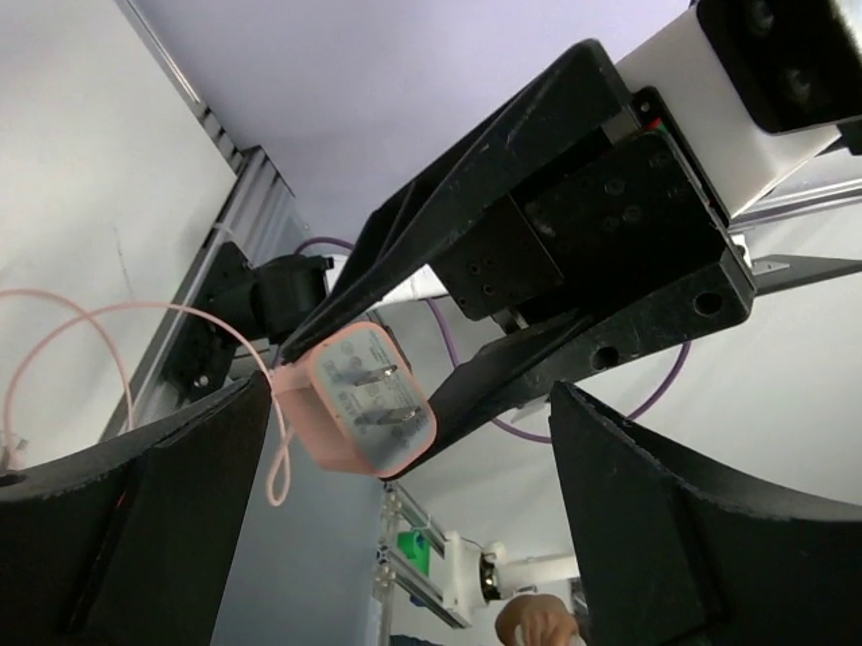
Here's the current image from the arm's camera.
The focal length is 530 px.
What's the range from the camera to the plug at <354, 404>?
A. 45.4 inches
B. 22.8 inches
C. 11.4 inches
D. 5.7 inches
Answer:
D. 5.7 inches
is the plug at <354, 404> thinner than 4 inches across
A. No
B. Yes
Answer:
B. Yes
